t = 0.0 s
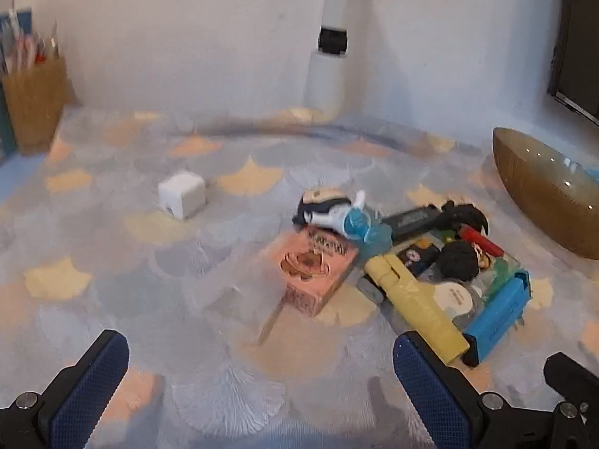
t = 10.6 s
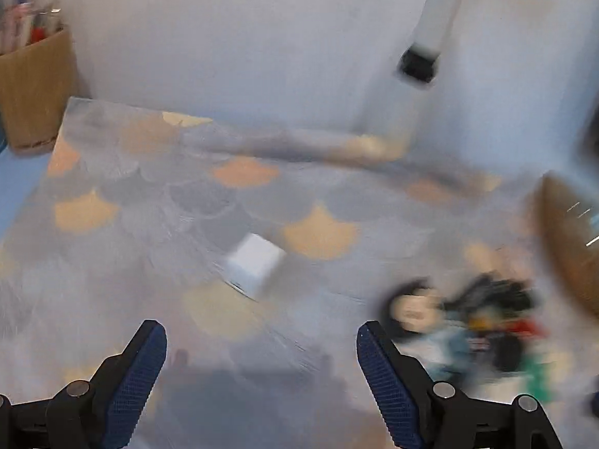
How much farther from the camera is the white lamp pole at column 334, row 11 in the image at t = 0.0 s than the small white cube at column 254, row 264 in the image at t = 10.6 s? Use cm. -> 7.2 cm
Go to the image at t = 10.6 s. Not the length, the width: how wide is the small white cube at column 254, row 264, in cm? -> 2.9 cm
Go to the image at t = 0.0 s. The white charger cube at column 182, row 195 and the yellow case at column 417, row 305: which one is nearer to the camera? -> the yellow case
